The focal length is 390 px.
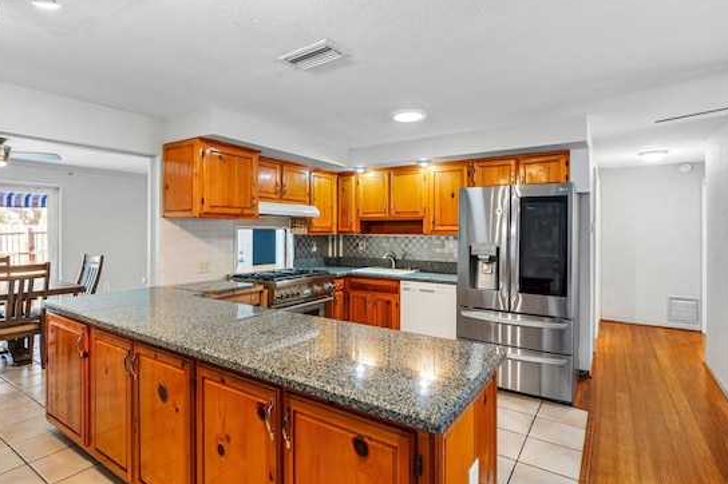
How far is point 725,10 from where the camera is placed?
1800 mm

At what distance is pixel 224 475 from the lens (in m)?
1.54

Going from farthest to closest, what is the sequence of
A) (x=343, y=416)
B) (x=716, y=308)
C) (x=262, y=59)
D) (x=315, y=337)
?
(x=716, y=308) > (x=262, y=59) > (x=315, y=337) > (x=343, y=416)

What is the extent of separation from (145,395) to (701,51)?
3390mm

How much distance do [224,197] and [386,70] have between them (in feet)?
6.00

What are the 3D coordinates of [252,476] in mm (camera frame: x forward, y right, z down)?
(1452, -410, 852)

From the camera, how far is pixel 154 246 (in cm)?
348

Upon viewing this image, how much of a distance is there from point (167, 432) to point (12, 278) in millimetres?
2923

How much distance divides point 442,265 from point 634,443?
8.07ft

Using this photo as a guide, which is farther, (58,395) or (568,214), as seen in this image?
(568,214)

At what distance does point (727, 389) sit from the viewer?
3450 millimetres

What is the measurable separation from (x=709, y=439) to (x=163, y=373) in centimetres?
342

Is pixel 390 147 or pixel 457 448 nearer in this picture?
pixel 457 448

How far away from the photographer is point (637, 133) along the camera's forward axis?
3.86 metres

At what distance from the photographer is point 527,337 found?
3444mm

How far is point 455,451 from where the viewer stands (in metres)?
1.21

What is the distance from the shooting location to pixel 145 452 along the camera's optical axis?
1839mm

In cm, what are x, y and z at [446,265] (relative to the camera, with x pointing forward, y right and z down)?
(476, 97, 27)

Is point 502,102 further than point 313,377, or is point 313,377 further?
point 502,102

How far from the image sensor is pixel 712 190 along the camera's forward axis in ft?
13.0

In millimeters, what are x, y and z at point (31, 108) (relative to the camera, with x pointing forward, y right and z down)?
(2656, -2368, -948)

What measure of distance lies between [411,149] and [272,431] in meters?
3.43

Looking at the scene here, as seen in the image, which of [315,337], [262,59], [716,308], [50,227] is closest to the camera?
[315,337]
